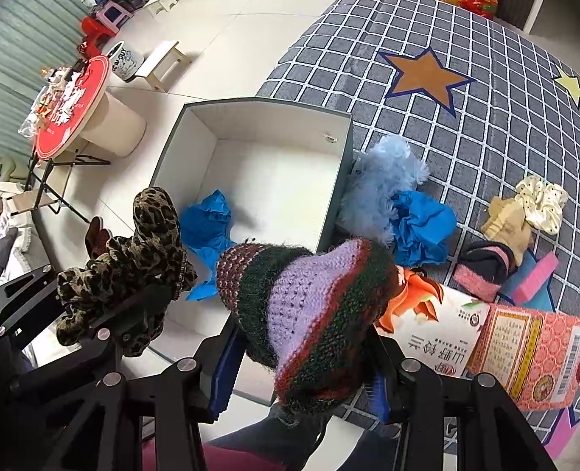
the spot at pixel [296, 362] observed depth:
2.5 in
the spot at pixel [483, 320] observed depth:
7.5 in
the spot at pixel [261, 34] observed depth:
44.3 in
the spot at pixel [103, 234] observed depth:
44.1 in
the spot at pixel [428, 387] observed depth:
2.3 in
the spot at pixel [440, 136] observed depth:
11.2 in
